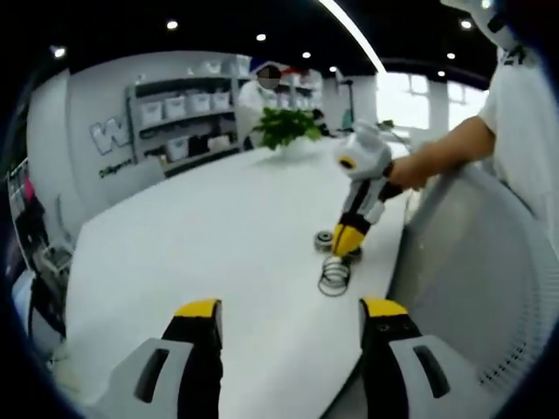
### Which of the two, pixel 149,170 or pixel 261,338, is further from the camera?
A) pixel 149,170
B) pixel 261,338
A

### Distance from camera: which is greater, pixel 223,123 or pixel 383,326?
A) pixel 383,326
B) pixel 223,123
B

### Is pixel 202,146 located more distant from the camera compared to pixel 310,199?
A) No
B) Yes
B

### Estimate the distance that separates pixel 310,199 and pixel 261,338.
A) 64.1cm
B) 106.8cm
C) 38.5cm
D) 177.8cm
C

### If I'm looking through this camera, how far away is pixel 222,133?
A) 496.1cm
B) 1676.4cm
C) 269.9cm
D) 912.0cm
C

